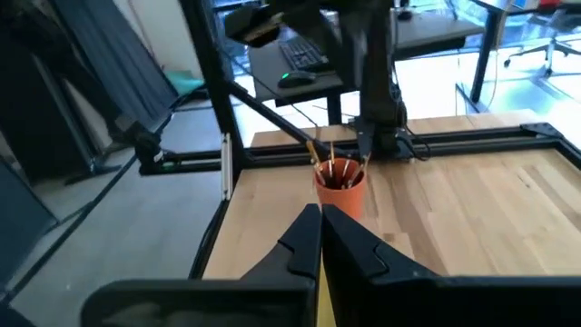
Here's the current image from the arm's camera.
In this image, the depth of pixel 348,155 is roughly seventy-one centimetres.
Pixel 512,218 is at a depth of fifty-two centimetres.
Between pixel 125,171 and pixel 564,193, the nearer to the camera turns out to be pixel 564,193.
The distance between the lens and pixel 38,178 is two hundred sixty centimetres.
From where the picture was taken, pixel 542,82 is about two hundred sixty-six centimetres away.
Along the camera's viewing axis, pixel 447,87 is two hundred eighty-one centimetres out.
